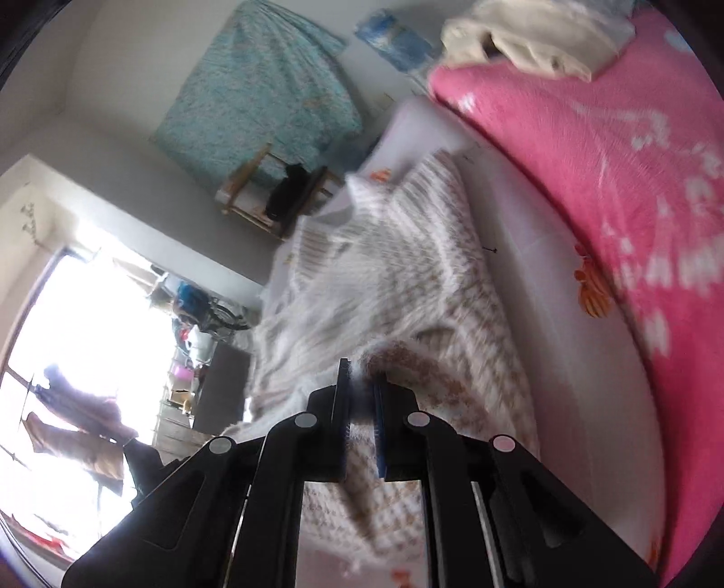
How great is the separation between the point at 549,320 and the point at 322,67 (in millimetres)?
1778

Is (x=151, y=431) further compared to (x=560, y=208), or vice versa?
(x=151, y=431)

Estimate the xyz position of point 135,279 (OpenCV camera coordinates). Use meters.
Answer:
(-2.064, -0.174, 1.957)

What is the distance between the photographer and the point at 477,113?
0.278 m

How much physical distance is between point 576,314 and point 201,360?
170.4 centimetres

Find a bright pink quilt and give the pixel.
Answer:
(610,190)

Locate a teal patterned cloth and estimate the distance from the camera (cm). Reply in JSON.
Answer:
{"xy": [257, 86], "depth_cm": 125.5}

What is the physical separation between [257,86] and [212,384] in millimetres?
1813

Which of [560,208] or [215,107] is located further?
[215,107]

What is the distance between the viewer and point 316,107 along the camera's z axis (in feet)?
4.659

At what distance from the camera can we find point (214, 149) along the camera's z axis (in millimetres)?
1531

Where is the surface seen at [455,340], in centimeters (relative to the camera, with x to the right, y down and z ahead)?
(6.4, 2.8, 17.4)

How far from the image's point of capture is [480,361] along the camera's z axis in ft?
0.502

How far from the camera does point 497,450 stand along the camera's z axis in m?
0.063

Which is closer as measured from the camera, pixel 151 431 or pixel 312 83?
pixel 312 83

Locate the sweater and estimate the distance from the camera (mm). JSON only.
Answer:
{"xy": [375, 289], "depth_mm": 267}

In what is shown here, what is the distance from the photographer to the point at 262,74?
1.203 meters

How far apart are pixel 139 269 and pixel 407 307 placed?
2.650 metres

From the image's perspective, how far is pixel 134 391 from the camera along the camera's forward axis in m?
1.761

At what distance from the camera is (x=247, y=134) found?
1499mm
